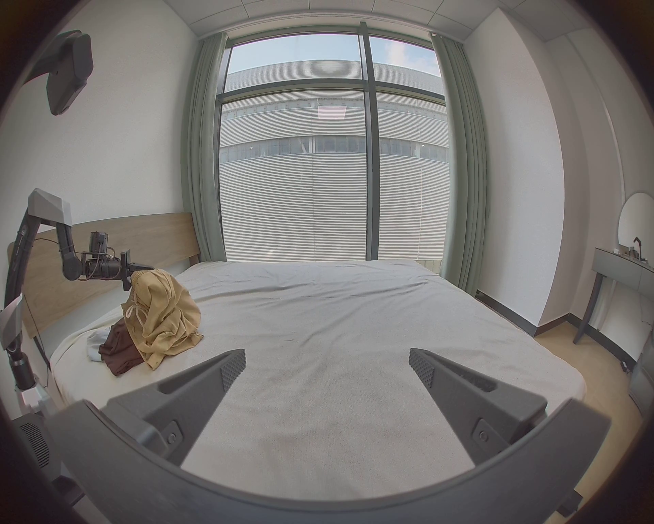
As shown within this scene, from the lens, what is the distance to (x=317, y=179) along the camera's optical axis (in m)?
1.452

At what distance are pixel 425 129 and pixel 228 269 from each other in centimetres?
208.2

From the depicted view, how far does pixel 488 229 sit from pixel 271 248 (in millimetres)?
2018

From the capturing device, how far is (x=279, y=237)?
5.099 feet

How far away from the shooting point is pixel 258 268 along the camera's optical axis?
129.9 centimetres

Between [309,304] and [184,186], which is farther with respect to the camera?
[184,186]

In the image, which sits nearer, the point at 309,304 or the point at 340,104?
the point at 309,304

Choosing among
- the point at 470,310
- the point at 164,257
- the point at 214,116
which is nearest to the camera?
the point at 470,310

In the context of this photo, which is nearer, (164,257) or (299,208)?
(164,257)

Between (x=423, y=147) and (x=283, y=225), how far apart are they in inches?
57.08

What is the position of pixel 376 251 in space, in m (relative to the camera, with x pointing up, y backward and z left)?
(0.096, -1.483, -0.423)

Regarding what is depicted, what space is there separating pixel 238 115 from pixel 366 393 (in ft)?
7.029

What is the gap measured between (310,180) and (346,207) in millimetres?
394

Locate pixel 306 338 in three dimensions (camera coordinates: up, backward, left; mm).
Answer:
(-245, -548, 66)

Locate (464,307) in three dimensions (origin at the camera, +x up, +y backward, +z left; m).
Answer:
(-0.202, -0.664, -0.622)

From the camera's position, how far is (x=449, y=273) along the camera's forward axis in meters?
1.416

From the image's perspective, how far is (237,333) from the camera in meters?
0.562

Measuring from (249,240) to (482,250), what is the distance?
7.181ft

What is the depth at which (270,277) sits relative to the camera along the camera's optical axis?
1109mm

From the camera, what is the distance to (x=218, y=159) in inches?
53.45

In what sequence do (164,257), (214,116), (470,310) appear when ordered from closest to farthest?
(470,310), (164,257), (214,116)

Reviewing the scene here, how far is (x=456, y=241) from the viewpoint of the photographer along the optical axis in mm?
1339

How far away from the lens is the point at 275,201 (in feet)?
4.854
